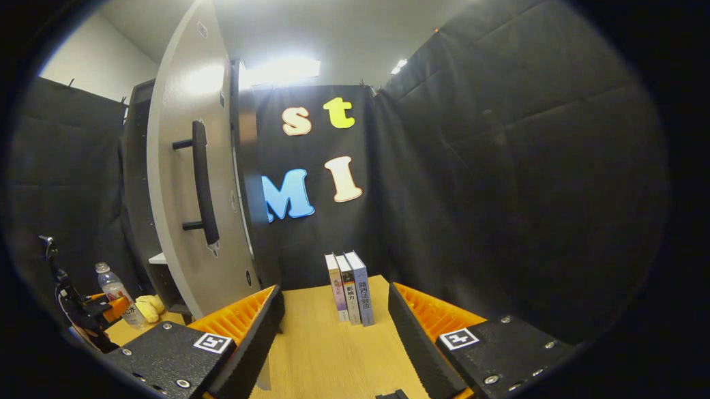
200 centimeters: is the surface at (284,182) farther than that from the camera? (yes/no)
no
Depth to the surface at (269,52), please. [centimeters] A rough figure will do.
200 centimeters, roughly.
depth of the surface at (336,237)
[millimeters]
Approximately 1153 millimeters.
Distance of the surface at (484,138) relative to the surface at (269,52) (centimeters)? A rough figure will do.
Somewhere around 276 centimeters.
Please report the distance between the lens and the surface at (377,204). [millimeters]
1227 millimeters.
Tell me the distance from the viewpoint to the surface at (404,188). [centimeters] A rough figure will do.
About 115 centimeters from the camera.
